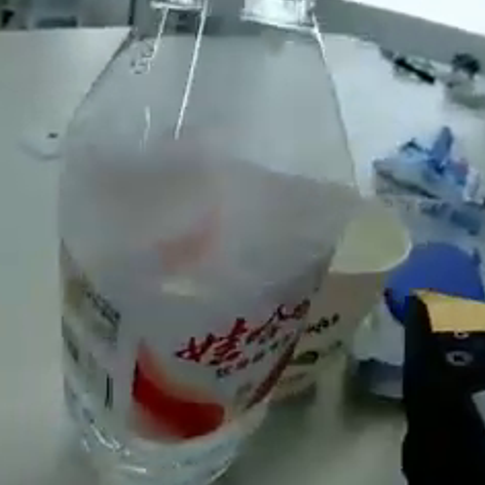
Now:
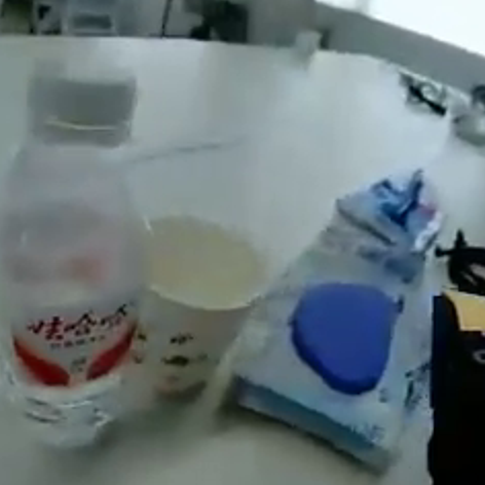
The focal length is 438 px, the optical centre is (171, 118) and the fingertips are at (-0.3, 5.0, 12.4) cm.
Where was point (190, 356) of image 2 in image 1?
[322, 348]
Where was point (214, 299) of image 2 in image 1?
[365, 261]
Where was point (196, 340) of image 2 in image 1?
[338, 323]
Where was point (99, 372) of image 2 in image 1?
[257, 399]
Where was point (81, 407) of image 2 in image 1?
[210, 455]
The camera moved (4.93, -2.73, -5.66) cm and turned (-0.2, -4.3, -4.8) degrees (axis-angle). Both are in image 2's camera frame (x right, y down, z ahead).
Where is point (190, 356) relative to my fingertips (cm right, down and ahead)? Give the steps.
Match in image 1: (322, 348)
Lens distortion: too large to triangulate
Depth ≈ 18.9 cm
Right of the camera ≈ 0.9 cm
Down from the camera ≈ 11.5 cm
From the fingertips = (right, down, depth) - fingertips = (0.9, 11.5, 18.9) - (-0.3, 5.0, 12.4) = (1.2, 6.5, 6.5) cm
Would closing now pinch that exact spot? no
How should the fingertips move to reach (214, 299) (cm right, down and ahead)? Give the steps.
Match in image 1: (365, 261)
Lens distortion: large, but it mostly cancels out here
Without the rotation = (365, 261) rotated by (0.2, 4.3, 4.8) degrees = (392, 282)
Disparity in x = 392 - 214 = 178 px
Pixels from centre = 392 - 171 = 221 px
Depth = (focal length × move right - pixels from centre × move ahead) / disparity = (438 × 4.93 - 221 × (-5.66)) / 178 = (2159.34 - (-1250.86)) / 178 = 3410.2 / 178 = 19.2 cm
Right of the camera ≈ 2.0 cm
Down from the camera ≈ 8.5 cm
From the fingertips = (right, down, depth) - fingertips = (2.0, 8.5, 19.2) - (-0.3, 5.0, 12.4) = (2.3, 3.5, 6.8) cm
Would closing now pinch that exact spot? no
